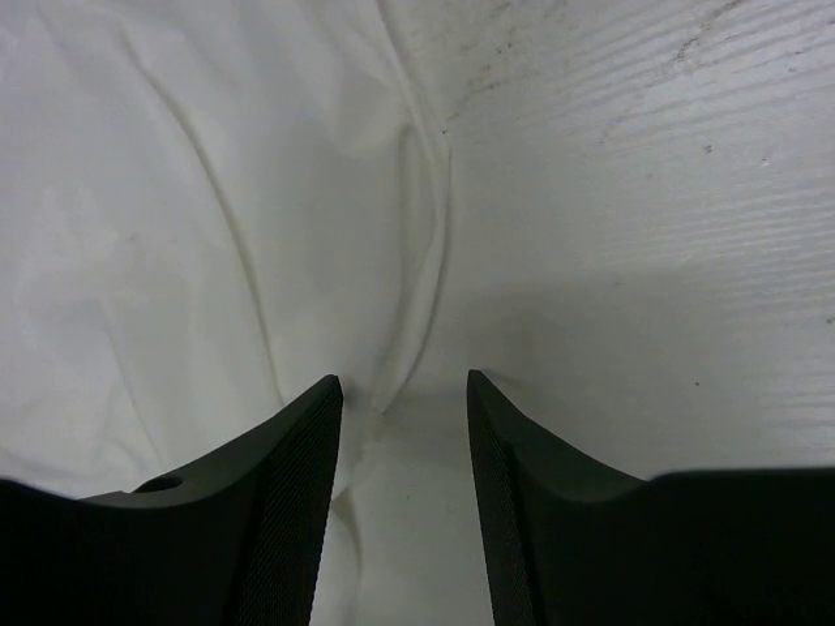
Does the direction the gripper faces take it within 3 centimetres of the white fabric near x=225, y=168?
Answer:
no
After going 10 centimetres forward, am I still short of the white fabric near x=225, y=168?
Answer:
no
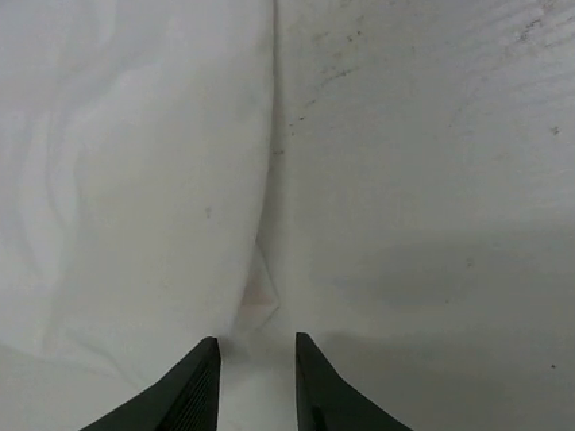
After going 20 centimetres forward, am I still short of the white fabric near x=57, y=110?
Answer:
no
